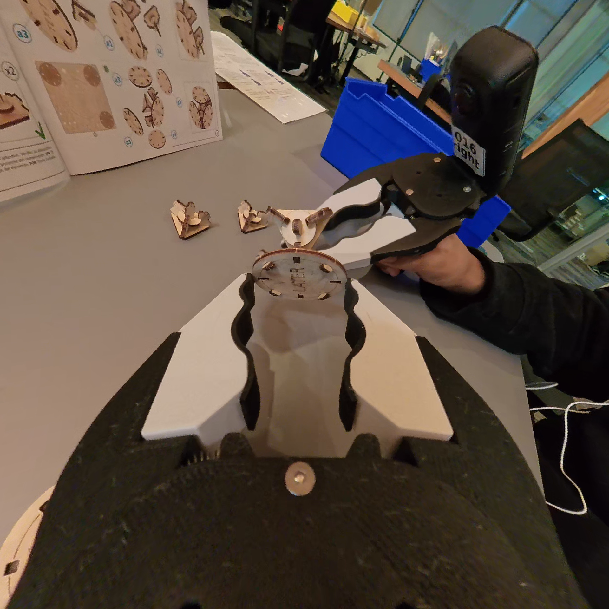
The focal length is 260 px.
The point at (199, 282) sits 19cm from the camera.
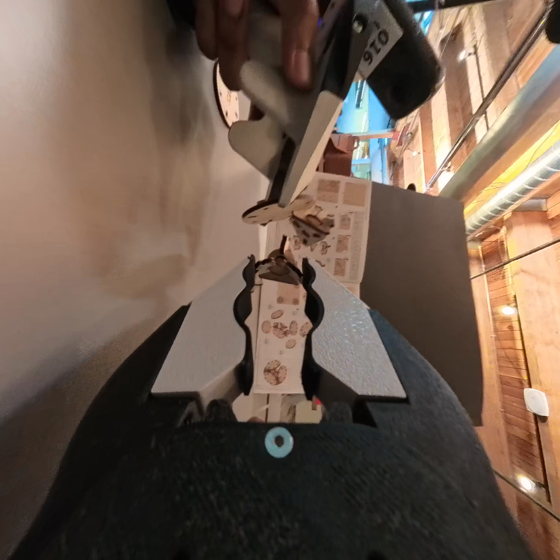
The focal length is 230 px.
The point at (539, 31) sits 262cm from the camera.
